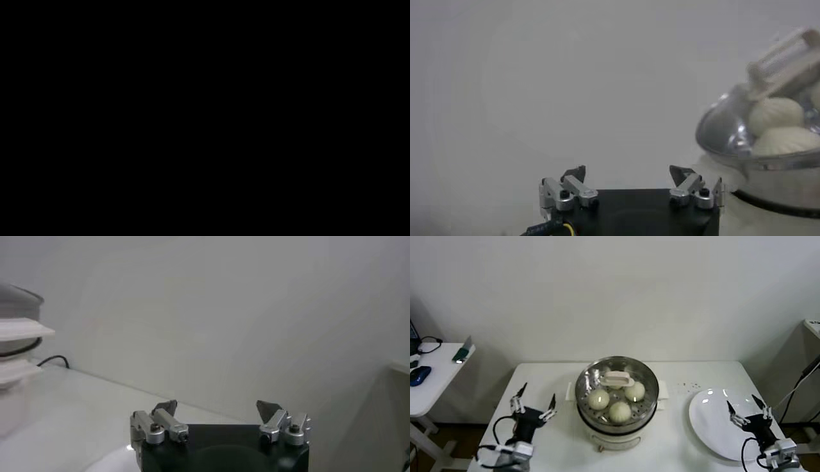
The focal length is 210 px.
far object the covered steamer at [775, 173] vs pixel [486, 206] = pixel [486, 206]
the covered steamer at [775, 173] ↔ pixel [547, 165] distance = 555 millimetres
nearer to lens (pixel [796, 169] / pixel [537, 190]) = pixel [796, 169]
